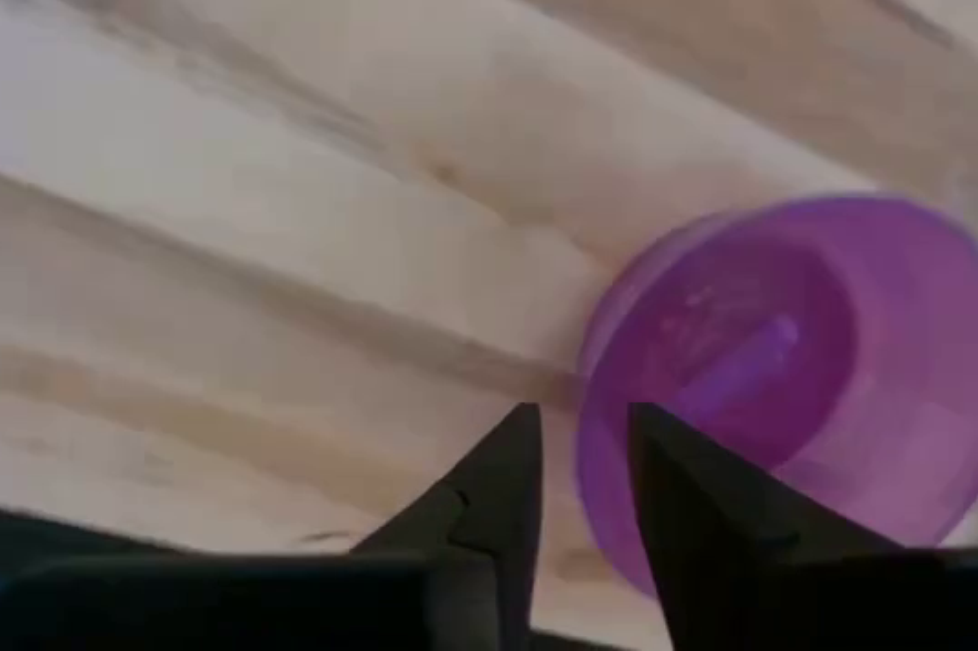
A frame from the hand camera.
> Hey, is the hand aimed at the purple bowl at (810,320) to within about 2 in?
No
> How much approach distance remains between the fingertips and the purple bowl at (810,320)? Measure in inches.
Estimated 3.2 in.
